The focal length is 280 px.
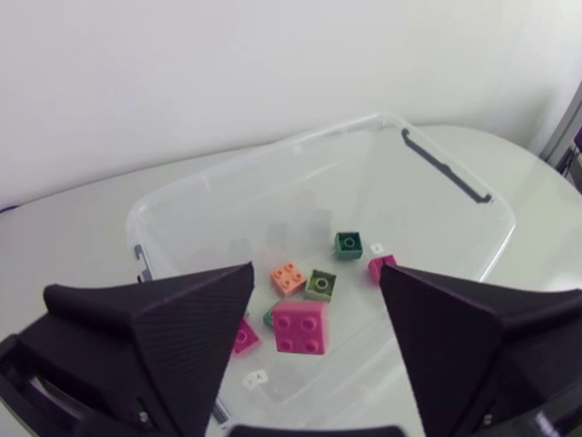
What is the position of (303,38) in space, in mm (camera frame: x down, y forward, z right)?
(-289, 374, 15)

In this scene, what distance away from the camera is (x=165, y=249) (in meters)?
0.203

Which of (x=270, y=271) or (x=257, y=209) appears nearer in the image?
(x=257, y=209)

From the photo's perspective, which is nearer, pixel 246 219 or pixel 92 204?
pixel 246 219

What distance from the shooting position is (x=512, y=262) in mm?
361

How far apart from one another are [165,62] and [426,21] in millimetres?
482

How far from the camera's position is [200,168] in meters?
0.458

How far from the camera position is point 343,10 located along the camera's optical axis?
346 millimetres

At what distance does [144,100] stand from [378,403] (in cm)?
52.7

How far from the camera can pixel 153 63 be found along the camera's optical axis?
0.327 meters

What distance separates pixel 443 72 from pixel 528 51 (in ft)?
1.385

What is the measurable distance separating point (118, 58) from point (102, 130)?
129mm

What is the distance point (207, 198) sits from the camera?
0.211 meters

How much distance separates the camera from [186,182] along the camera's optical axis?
196mm

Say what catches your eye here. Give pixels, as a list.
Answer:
- pink brick (301, 328)

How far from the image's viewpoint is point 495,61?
50.5 centimetres

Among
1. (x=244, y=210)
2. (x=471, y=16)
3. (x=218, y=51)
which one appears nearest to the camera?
(x=244, y=210)

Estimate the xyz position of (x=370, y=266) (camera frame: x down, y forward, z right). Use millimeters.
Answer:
(62, 333, 99)
